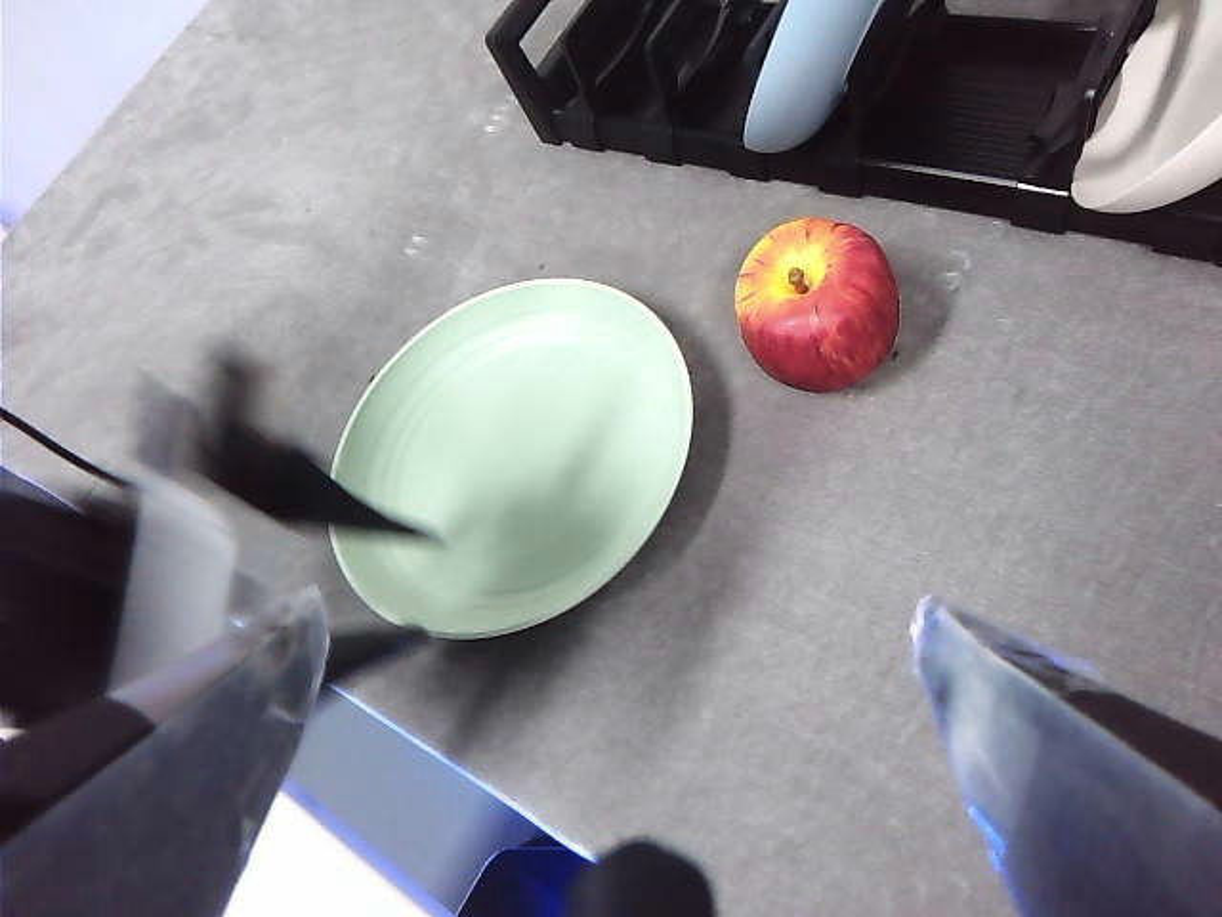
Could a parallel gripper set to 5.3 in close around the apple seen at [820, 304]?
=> Yes
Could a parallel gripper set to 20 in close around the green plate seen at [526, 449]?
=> Yes
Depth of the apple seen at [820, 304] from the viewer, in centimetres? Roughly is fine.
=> 35 cm, roughly.
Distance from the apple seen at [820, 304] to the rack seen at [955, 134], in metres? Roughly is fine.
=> Close to 0.16 m.
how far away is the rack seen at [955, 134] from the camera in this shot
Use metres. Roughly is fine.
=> 0.44 m or so.
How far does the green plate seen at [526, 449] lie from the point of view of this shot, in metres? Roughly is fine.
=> Looks like 0.45 m.
